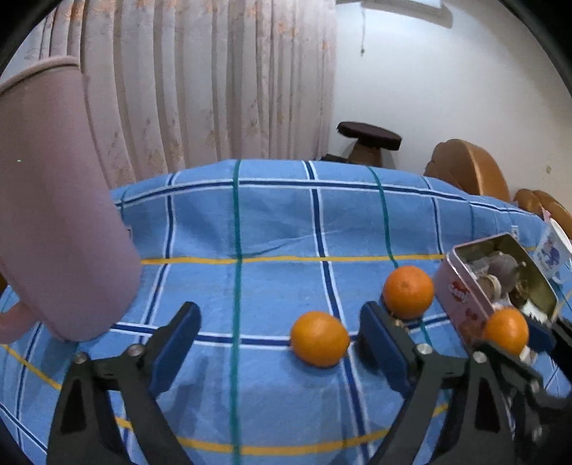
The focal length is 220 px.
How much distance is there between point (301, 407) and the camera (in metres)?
0.11

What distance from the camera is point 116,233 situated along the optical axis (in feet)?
0.49

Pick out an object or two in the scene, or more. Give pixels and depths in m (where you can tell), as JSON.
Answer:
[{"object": "cloth-covered table", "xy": [271, 221], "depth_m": 0.210}, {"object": "tin", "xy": [461, 296], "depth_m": 0.143}, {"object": "tall pink jug", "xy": [53, 214]}, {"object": "bigger orange", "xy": [408, 291], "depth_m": 0.146}, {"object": "small orange", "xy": [319, 338], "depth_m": 0.122}, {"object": "dark stool", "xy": [368, 137], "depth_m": 1.574}]

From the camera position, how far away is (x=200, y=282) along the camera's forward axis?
18.2 centimetres

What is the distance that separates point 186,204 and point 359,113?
2388 millimetres

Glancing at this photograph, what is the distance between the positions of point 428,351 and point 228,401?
0.12m

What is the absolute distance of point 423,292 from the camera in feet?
0.47

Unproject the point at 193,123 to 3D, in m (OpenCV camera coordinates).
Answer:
(-0.394, -0.555, 0.838)

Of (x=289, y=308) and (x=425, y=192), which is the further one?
(x=425, y=192)

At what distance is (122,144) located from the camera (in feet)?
1.79

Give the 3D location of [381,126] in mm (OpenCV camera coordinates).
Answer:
(1085, -1268, 1911)

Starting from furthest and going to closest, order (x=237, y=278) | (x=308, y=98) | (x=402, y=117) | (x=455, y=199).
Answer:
1. (x=402, y=117)
2. (x=308, y=98)
3. (x=455, y=199)
4. (x=237, y=278)

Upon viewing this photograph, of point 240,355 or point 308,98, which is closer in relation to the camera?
point 240,355

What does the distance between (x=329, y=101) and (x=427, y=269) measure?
2.27 m

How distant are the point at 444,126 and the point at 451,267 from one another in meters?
2.45

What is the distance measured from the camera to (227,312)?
6.36 inches

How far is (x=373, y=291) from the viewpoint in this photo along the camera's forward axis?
0.595 feet

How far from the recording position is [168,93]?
0.63 m
